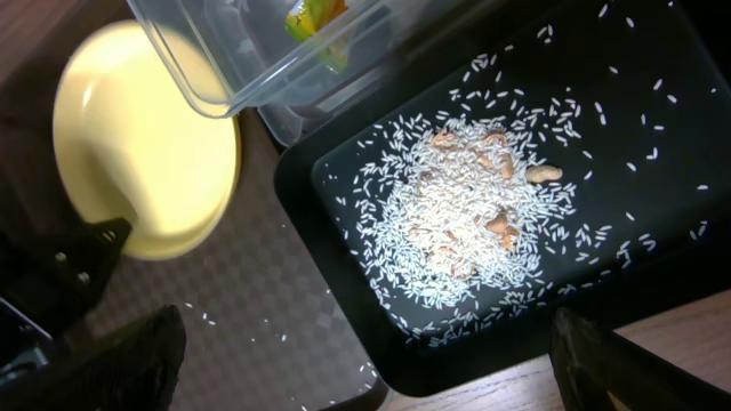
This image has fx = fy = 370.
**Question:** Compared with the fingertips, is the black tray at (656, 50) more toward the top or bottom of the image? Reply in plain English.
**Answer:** The black tray at (656, 50) is nearer the top of the image than the fingertips.

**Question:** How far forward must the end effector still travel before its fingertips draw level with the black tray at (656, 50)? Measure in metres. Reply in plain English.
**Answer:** The forward offset of the black tray at (656, 50) from the gripper's fingertips along the gripper's axis is 0.158 m.

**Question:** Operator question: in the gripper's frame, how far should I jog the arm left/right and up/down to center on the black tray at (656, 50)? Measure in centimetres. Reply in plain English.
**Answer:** The sideways and vertical offset from the gripper's axis to the black tray at (656, 50) is 16.8 cm right and 6.4 cm up.

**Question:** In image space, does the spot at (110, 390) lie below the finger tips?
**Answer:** Yes.

